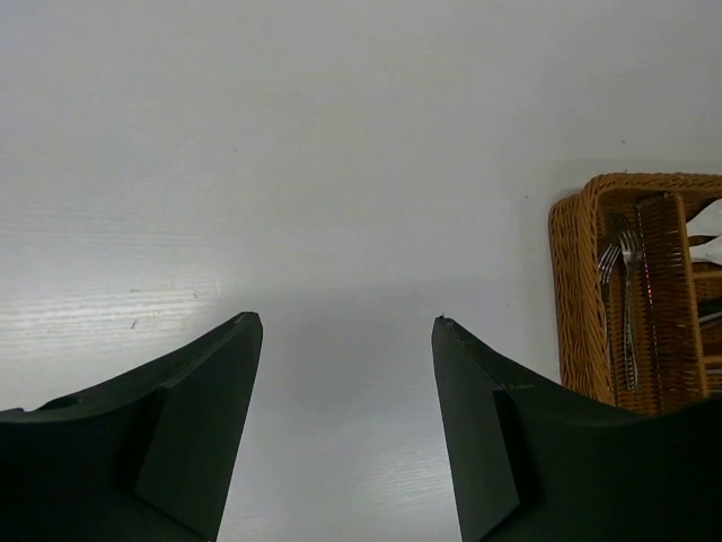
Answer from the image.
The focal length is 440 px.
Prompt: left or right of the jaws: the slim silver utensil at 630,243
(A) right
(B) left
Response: (A)

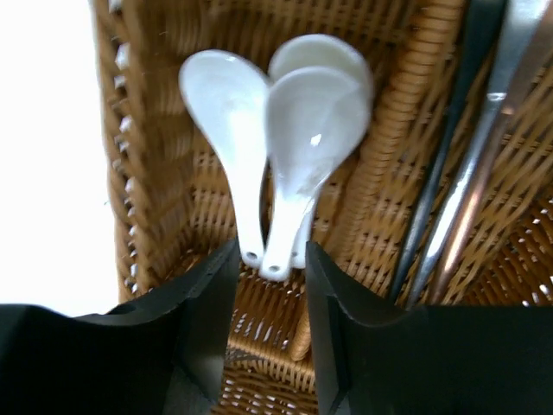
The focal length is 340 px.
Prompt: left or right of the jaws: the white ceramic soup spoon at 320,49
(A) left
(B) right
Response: (B)

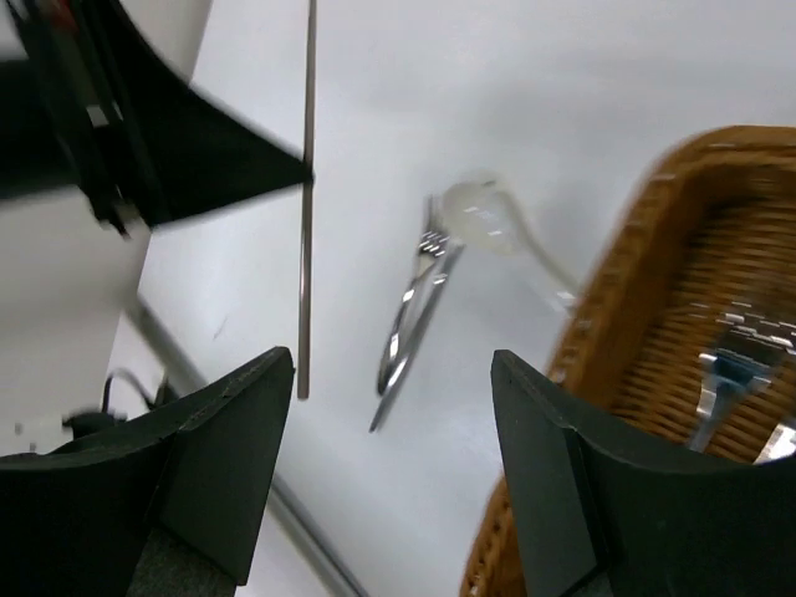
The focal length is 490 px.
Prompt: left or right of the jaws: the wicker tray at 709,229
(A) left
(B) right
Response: (B)

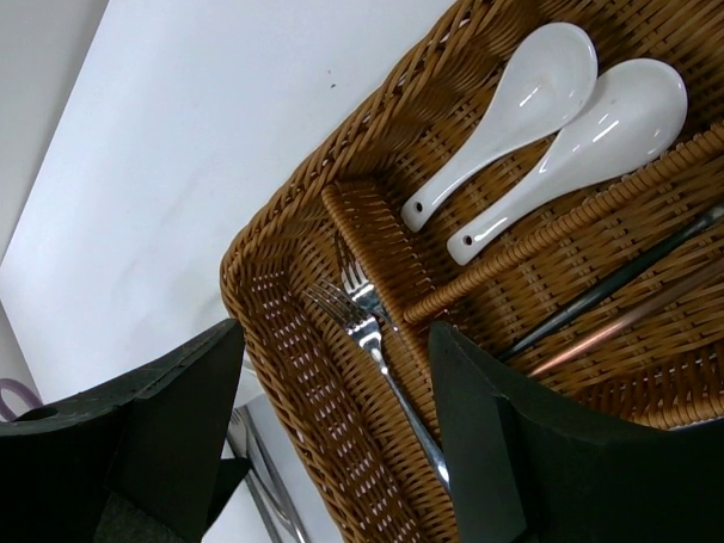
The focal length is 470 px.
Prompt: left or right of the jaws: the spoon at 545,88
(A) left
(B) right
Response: (B)

